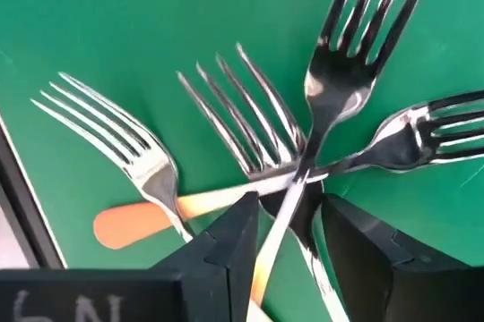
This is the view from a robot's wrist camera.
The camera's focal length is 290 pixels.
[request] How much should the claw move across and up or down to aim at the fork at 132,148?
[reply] Left: 5.8 cm, up: 2.4 cm.
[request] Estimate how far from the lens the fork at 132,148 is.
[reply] 10.1 cm.
